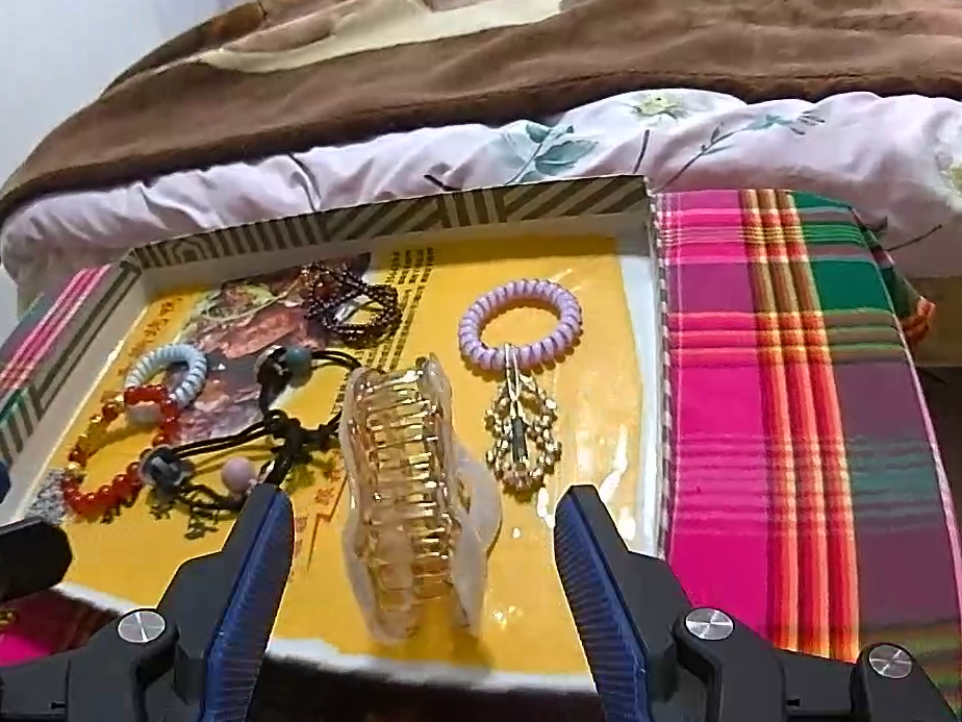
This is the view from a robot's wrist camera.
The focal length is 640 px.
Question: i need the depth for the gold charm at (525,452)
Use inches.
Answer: It's 8.9 inches away.

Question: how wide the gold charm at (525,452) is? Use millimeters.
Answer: I'd say 25 millimeters.

